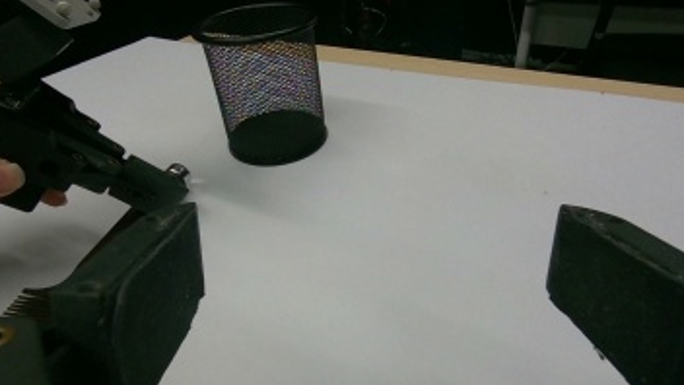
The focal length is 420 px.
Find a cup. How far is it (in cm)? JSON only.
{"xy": [257, 37], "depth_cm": 26.5}
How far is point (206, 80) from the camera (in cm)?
47.8
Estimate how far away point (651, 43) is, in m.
0.986
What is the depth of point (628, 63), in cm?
91.8
